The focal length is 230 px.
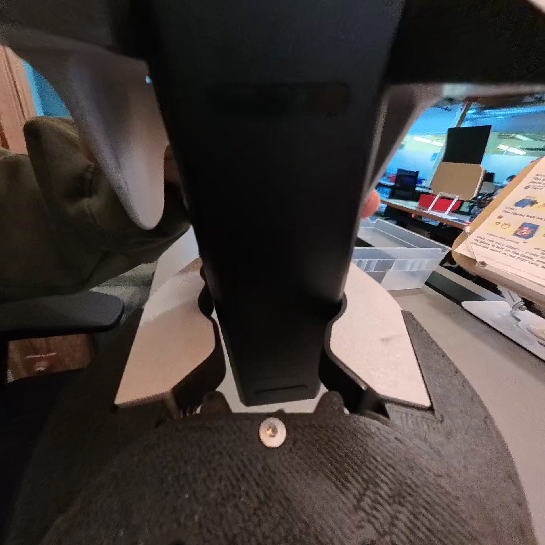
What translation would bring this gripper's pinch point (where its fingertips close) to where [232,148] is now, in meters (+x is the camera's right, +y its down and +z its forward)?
(-0.010, -0.023, -0.088)

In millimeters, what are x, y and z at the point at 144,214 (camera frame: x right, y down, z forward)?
(-43, -20, 77)

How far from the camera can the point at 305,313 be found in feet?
0.30

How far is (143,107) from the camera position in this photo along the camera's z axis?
67mm

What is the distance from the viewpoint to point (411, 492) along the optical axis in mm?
42

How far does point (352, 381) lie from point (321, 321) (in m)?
0.03

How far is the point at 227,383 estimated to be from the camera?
0.770 feet

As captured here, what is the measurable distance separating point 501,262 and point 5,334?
0.70m

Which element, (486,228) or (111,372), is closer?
(111,372)

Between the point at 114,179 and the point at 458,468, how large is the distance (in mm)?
107

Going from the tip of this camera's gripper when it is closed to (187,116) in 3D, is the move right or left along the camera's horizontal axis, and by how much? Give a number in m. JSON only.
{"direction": "left", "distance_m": 0.019}

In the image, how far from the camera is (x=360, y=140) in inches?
2.16

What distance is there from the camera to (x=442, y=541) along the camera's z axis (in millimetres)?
37

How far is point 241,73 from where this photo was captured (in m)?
0.05

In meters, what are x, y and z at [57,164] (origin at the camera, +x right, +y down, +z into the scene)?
(-0.140, -0.071, 0.150)

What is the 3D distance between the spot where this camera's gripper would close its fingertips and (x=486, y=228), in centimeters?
47.1

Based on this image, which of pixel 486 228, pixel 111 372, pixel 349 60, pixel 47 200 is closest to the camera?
pixel 349 60

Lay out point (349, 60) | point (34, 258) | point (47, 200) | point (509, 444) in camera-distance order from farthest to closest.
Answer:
point (509, 444) > point (34, 258) > point (47, 200) > point (349, 60)

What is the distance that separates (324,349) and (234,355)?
0.165ft

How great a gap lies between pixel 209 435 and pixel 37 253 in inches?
8.49

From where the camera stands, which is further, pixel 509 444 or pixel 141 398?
pixel 509 444

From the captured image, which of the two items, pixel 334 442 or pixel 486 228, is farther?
pixel 486 228

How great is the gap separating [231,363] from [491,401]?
33.5 cm

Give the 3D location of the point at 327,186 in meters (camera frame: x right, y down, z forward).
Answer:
(0.015, -0.024, 0.064)

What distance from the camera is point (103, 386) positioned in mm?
62

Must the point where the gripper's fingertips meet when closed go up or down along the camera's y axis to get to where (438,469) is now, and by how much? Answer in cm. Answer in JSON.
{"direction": "down", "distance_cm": 4.7}

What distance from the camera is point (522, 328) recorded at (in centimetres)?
41.3
